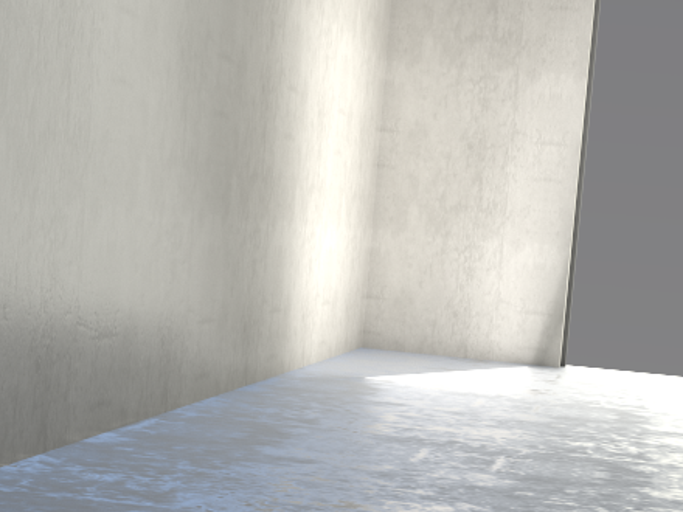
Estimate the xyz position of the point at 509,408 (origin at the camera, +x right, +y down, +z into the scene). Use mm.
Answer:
(723, 657, 5860)

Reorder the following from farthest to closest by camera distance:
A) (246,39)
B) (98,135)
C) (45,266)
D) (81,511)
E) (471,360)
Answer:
(471,360), (246,39), (98,135), (45,266), (81,511)

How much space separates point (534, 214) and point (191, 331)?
3403 mm

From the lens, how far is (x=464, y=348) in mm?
8175

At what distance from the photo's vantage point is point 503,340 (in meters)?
8.12

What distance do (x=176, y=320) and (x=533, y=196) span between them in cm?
358

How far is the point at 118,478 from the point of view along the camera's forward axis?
12.1 ft

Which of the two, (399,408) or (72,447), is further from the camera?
(399,408)

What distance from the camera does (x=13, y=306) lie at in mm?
3726

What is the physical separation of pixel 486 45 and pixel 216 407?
12.1ft

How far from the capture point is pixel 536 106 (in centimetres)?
808

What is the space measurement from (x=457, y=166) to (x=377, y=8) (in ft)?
3.36

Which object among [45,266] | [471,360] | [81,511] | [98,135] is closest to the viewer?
[81,511]

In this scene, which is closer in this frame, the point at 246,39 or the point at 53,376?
the point at 53,376

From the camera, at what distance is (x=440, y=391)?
6.30 meters

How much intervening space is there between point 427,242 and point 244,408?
10.5 ft

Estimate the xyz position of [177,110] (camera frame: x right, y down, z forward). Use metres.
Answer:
(-0.56, -0.49, 4.84)

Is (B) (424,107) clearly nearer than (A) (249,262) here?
No

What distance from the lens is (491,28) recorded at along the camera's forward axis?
26.7ft

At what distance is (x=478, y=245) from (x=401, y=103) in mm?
966

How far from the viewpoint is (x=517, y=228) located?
26.6 feet

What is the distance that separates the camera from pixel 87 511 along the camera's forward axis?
128 inches

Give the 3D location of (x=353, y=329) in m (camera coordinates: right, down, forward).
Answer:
(0.07, 0.43, 8.03)
